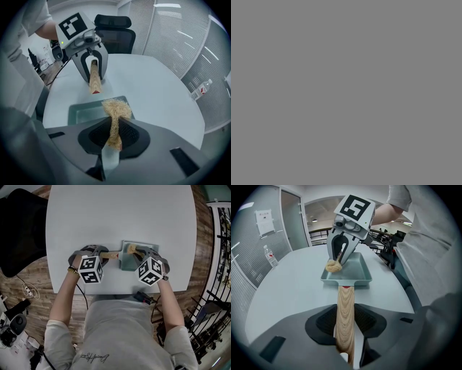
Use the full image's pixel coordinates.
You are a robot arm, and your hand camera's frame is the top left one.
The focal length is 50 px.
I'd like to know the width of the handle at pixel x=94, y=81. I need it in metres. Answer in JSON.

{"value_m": 0.031}

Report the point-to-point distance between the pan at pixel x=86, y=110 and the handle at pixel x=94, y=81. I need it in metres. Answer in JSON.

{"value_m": 0.090}

